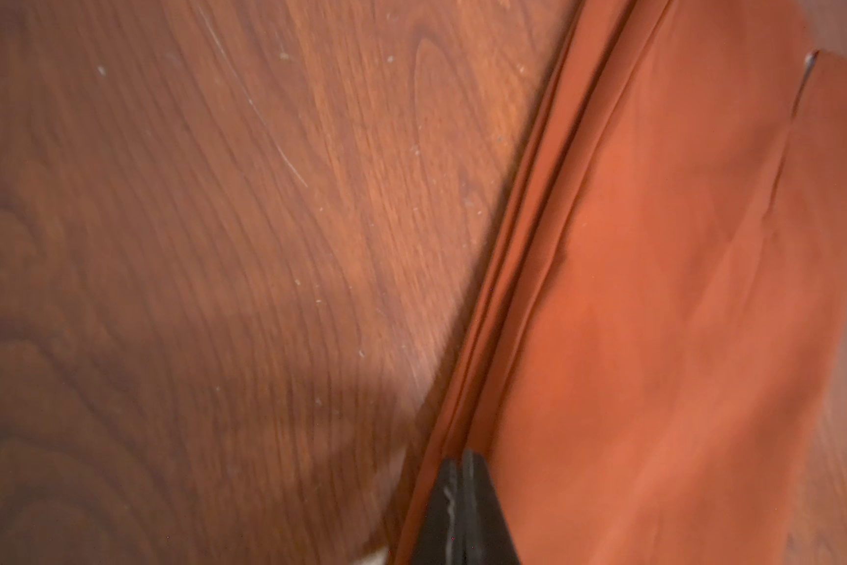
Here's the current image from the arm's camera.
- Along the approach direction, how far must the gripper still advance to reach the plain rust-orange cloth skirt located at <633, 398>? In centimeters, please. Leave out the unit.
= 3.2
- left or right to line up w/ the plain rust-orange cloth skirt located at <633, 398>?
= right
